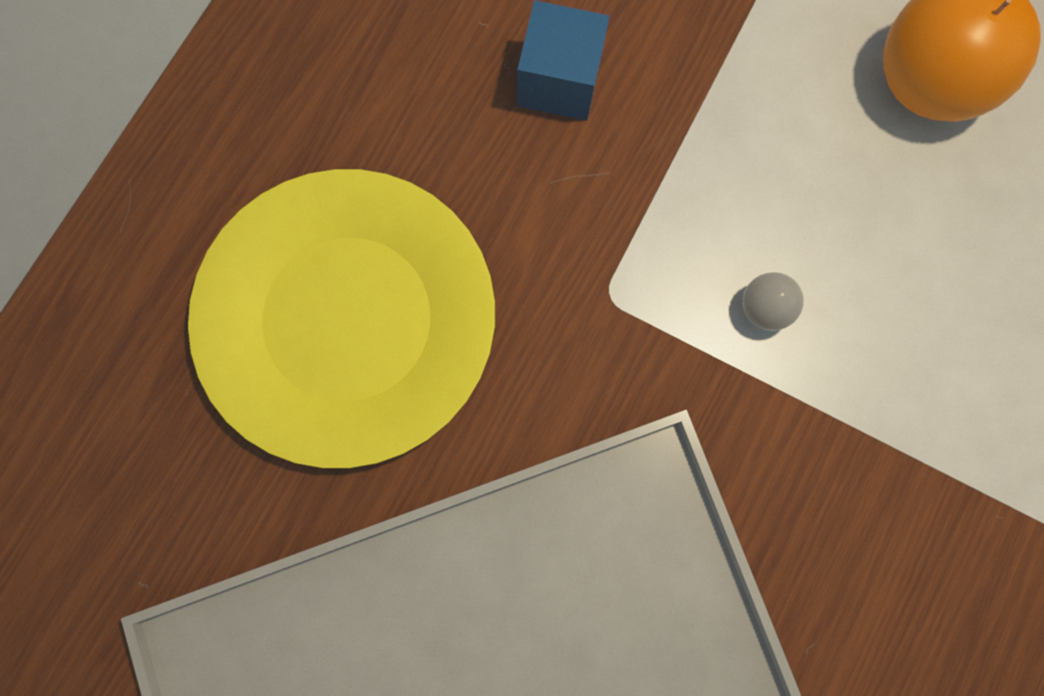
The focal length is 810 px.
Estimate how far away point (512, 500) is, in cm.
42.2
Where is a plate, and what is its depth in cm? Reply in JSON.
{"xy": [341, 319], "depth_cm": 43.6}
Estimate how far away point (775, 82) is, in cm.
46.7
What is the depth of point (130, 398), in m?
0.43
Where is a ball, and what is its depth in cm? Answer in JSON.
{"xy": [772, 301], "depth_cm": 41.3}
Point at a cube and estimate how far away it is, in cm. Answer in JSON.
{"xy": [560, 59], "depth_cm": 42.4}
